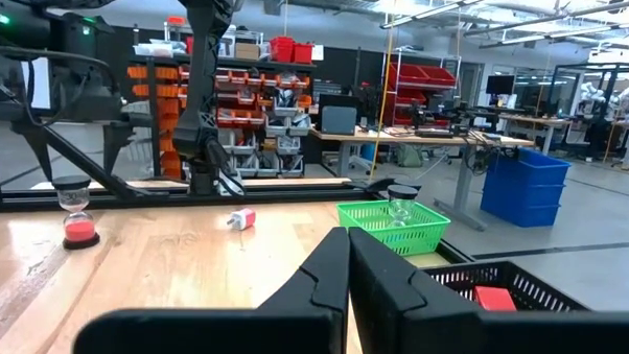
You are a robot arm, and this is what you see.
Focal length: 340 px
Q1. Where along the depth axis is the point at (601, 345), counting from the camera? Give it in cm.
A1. Approximately 3.5 cm

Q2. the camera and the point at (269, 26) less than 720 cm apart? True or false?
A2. True

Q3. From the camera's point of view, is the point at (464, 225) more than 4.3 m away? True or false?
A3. False

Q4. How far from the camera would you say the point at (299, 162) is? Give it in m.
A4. Approximately 2.438 m

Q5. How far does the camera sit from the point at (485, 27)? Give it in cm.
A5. Approximately 496.2 cm

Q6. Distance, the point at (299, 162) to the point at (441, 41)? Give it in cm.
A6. Approximately 380.7 cm

